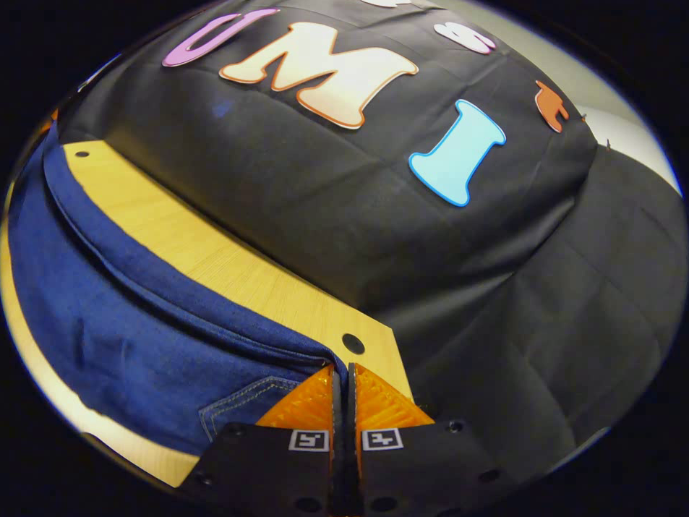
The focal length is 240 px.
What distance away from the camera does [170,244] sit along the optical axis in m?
0.299

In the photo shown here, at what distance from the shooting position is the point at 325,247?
474 mm

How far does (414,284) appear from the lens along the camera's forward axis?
55.9 centimetres

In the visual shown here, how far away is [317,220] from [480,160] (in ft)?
1.273

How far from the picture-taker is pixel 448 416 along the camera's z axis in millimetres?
518

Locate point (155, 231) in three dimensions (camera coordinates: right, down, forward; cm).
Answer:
(-32.0, -5.6, 29.2)

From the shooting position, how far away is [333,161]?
0.388 m

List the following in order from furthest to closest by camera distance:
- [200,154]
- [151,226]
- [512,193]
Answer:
[512,193]
[200,154]
[151,226]

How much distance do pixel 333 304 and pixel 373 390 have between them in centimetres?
41.6

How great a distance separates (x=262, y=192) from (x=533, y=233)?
0.713 meters

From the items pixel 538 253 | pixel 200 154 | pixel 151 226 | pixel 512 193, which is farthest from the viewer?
pixel 538 253

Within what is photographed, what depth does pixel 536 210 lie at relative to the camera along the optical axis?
479 mm

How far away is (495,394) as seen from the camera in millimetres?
457

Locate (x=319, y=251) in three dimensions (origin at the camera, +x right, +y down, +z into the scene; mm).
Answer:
(-53, -17, 478)

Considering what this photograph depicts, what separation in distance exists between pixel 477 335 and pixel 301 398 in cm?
73.3

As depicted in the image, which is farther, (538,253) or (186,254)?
(538,253)

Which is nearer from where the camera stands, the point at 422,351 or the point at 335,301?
the point at 335,301

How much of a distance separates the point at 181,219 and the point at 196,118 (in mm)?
244

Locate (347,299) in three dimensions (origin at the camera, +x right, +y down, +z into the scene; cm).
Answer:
(0.7, 11.4, 55.7)

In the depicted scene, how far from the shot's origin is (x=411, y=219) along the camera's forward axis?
448 mm

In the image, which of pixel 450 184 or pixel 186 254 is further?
pixel 450 184

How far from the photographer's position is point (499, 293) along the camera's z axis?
0.614 m

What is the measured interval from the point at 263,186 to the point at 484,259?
56.4 centimetres
